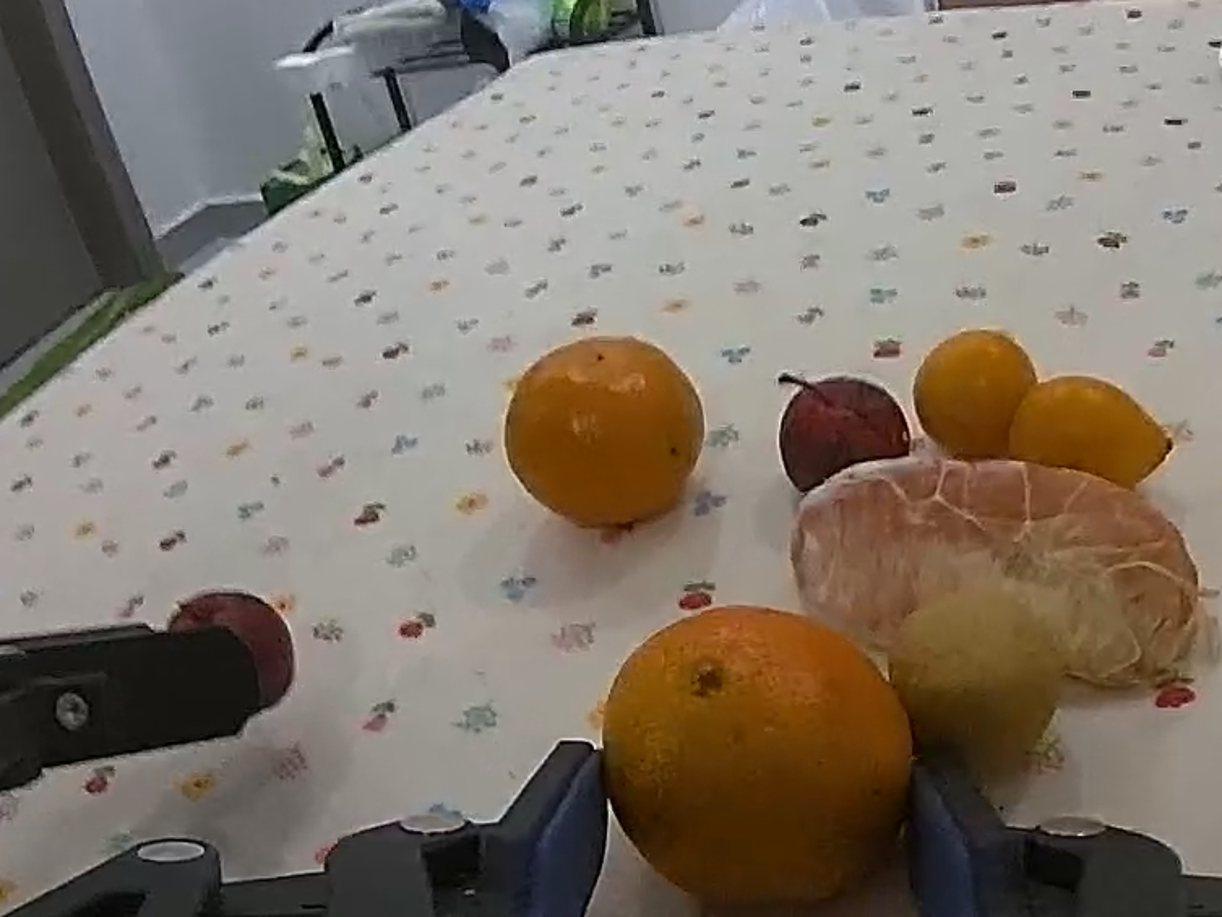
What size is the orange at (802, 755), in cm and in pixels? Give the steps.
Real size ≈ 3.5 cm
Opposite edges: (604, 755), (911, 755)
Apparent size = 911 - 604 = 307 px
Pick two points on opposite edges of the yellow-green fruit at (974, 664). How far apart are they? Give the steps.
Real size ≈ 2.7 cm
Opposite edges: (945, 595), (1018, 765)
Apparent size = √((1018 - 945)² + (765 - 595)²) = 185 px
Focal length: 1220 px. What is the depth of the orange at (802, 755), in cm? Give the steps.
Depth = focal length × real size / apparent size = 1220 × 3.5 / 307 = 13.9 cm
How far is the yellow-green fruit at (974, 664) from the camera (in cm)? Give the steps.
Depth = focal length × real size / apparent size = 1220 × 2.7 / 185 = 17.8 cm
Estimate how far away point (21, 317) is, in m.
2.338
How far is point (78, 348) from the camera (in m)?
2.279
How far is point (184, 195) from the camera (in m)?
2.578
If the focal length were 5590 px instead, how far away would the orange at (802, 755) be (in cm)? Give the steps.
Depth = focal length × real size / apparent size = 5590 × 3.5 / 307 = 63.7 cm
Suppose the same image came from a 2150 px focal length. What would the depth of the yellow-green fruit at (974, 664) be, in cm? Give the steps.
Depth = focal length × real size / apparent size = 2150 × 2.7 / 185 = 31.4 cm
